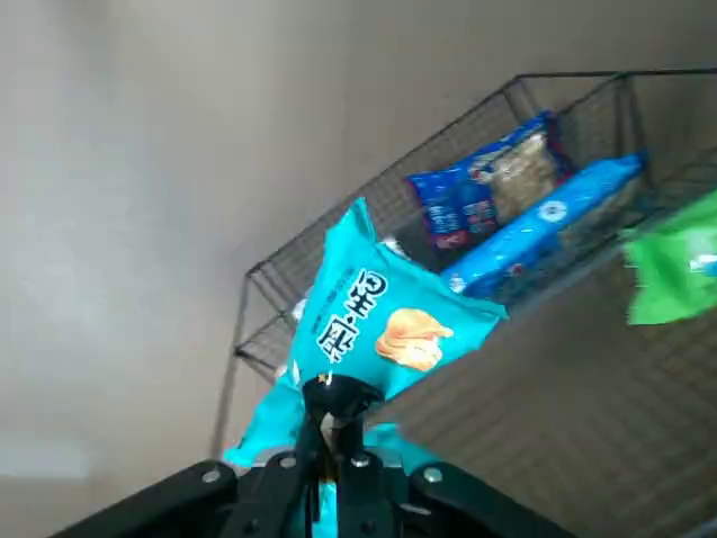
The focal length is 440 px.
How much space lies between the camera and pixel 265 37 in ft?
1.776

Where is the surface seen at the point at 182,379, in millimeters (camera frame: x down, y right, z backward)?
(160, -253, -627)

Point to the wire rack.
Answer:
(387, 170)

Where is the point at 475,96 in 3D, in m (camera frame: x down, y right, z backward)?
(-0.220, 0.149, -0.554)

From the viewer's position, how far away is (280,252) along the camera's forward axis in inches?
23.13

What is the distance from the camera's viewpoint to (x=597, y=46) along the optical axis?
541 millimetres

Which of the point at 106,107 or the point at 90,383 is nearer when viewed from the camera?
the point at 106,107

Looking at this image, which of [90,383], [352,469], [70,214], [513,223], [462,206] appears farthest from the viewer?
[90,383]

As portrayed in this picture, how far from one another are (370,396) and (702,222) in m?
0.181

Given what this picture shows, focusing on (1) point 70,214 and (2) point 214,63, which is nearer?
(2) point 214,63

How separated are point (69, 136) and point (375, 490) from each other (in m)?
0.645

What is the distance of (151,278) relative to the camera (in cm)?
60.0

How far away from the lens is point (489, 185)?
519mm

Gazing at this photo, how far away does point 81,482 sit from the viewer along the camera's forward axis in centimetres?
65.8

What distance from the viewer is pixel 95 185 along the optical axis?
1.893 ft

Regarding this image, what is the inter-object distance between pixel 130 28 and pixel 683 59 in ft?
2.274

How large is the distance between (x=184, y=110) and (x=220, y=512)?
1.853 feet

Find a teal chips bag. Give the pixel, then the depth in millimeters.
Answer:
[370, 320], 134 millimeters

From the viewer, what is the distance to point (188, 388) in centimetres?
62.9
